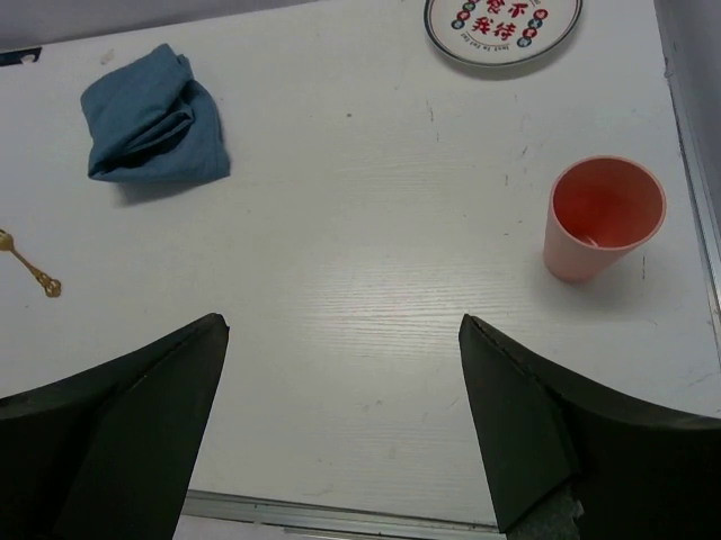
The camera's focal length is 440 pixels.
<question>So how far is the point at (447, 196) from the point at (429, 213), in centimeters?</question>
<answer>~3.0 cm.</answer>
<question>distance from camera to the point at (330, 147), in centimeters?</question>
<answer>~58.9 cm.</answer>
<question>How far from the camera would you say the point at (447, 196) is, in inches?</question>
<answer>~20.9 in.</answer>
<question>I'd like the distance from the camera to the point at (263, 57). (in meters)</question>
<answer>~0.667 m.</answer>
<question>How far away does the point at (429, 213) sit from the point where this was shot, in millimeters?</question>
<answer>~528 mm.</answer>
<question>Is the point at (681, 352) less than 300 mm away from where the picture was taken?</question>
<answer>Nope.</answer>
